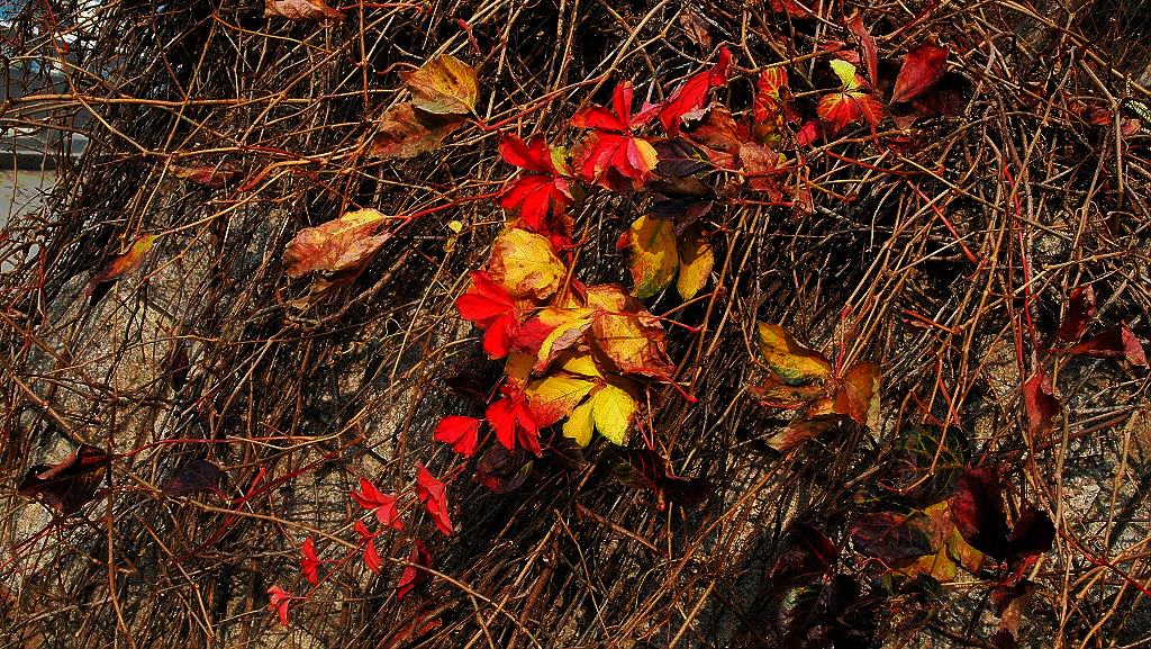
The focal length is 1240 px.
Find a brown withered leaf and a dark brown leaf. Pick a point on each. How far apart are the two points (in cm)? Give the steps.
Brown withered leaf: at (336, 243), depth ≈ 75.8 cm
Dark brown leaf: at (66, 479), depth ≈ 78.1 cm
Offset in the image plane ≈ 22.8 cm
Depth offset = 78.1 - 75.8 = 2.3 cm
Distance = sqrt(offset in the image plane^2 + depth offset^2) = sqrt(22.8^2 + 2.3^2) = 22.9 cm
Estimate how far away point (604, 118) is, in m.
0.69
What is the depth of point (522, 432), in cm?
73.3
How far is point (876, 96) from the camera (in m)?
0.73
